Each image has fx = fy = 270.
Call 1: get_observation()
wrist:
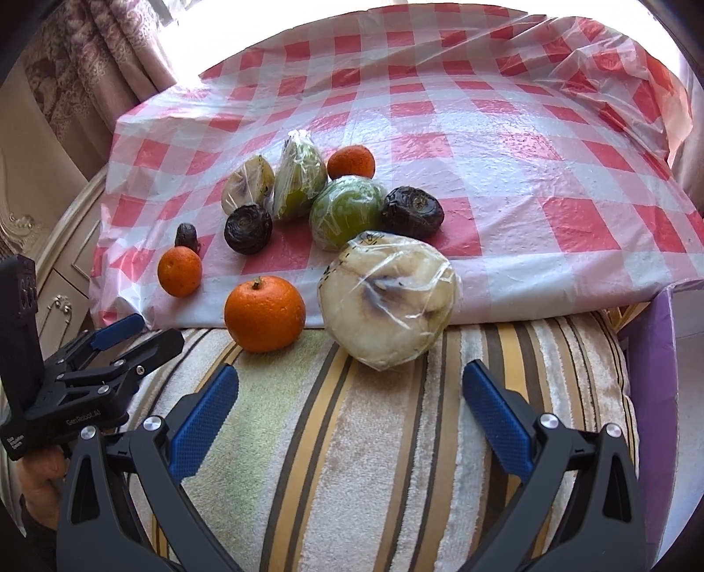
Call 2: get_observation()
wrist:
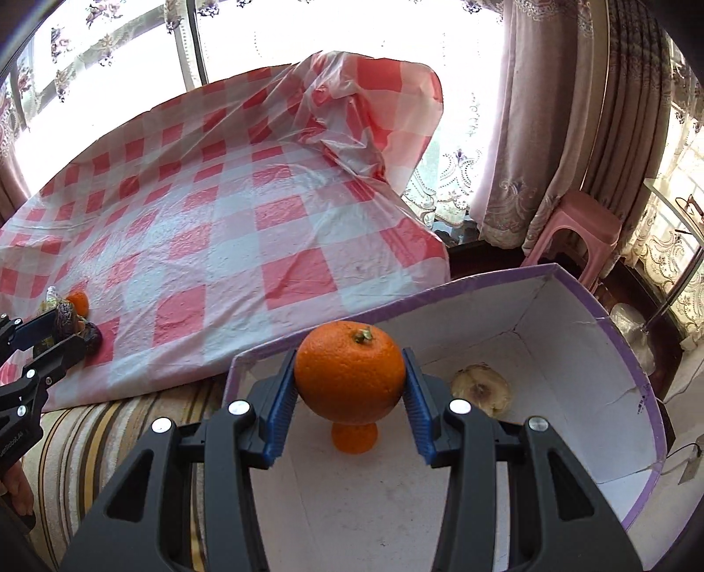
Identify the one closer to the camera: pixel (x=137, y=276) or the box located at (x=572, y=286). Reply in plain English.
The box located at (x=572, y=286) sits closer.
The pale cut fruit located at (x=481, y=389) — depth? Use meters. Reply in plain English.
Close to 0.220 meters.
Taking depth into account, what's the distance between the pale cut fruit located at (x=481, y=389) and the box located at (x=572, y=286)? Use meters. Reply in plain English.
Looks like 0.133 meters.
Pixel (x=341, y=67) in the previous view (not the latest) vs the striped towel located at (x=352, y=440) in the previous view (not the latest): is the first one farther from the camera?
Yes
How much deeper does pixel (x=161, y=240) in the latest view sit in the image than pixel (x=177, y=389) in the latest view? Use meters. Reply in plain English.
Around 0.109 meters deeper.
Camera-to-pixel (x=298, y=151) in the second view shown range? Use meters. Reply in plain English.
Pixel (x=298, y=151) in the second view shown sits about 0.414 meters away.
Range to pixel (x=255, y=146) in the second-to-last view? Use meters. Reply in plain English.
About 0.342 meters.
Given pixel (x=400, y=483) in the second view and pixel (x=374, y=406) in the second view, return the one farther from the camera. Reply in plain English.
Probably pixel (x=400, y=483) in the second view.
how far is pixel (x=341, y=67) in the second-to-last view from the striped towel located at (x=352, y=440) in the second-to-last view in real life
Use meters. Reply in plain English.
Around 0.600 meters, point to point.
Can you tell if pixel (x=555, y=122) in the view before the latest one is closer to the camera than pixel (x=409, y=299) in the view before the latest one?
No
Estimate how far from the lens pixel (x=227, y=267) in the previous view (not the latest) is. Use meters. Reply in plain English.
Depth: 0.205 meters.
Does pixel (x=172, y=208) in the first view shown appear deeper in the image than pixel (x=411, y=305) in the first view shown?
Yes
